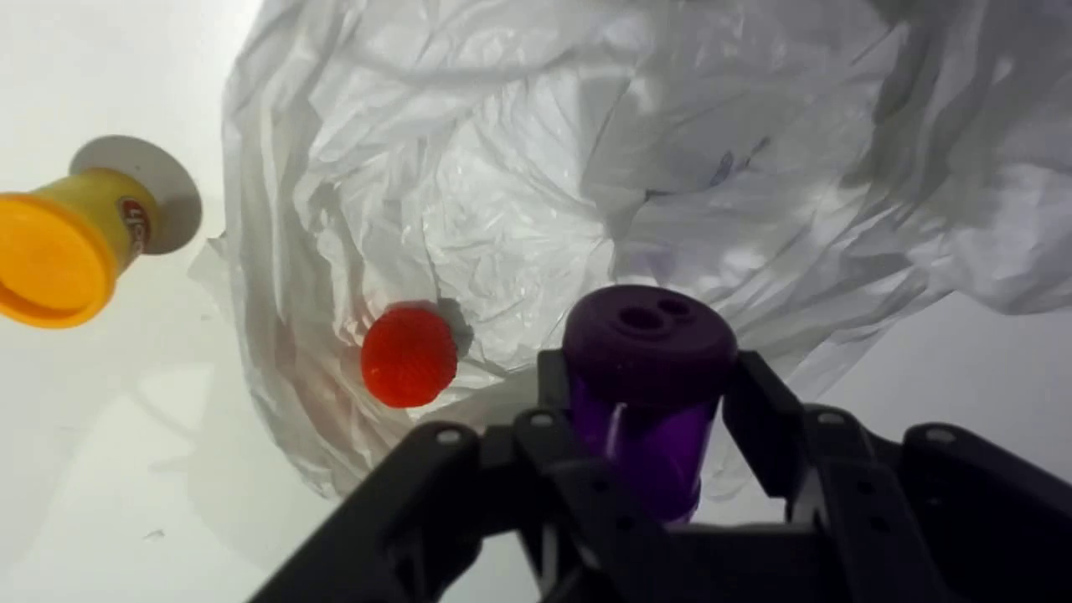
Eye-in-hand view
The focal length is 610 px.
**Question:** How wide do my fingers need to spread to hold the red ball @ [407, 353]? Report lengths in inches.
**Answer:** 1.7 inches

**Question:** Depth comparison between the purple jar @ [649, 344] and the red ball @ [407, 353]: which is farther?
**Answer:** The red ball

